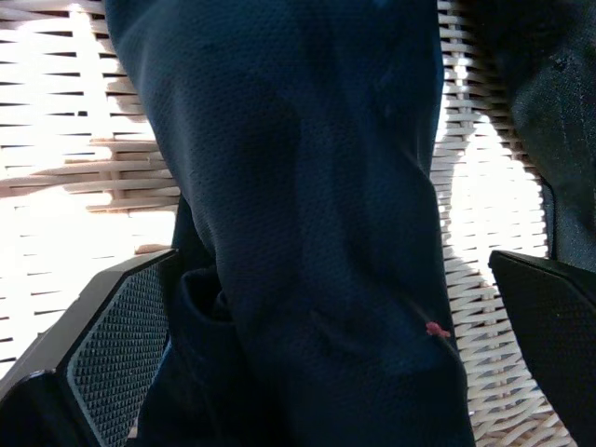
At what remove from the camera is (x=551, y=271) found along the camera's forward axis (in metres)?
0.078

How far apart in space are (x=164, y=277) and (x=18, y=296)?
0.130 ft

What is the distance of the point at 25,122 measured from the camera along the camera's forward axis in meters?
0.097

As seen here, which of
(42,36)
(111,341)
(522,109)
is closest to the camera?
(111,341)

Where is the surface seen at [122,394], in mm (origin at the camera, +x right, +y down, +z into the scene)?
(-37, 35, 77)

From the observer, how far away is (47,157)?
3.87 inches

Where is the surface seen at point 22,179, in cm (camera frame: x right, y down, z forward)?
(-7.4, -1.4, 9.7)

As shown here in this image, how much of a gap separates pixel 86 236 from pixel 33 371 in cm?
5.1

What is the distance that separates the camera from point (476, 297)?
0.137 m

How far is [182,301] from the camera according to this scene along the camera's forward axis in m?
0.099

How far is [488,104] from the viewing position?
0.135m

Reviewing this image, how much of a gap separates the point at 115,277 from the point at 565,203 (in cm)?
15.7

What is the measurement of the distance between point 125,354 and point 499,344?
13.1 cm

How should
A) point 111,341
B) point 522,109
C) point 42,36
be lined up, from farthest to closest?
point 522,109 → point 42,36 → point 111,341

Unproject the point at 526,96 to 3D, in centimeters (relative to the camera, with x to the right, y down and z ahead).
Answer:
(8.1, -4.7, 12.6)

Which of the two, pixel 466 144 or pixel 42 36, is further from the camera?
pixel 466 144

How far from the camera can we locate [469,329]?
137 mm

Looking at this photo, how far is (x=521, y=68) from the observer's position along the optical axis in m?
0.123

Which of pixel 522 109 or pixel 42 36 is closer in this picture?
pixel 42 36

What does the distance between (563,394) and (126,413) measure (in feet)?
0.308

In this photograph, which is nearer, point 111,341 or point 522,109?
point 111,341

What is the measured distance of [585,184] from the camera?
0.421ft
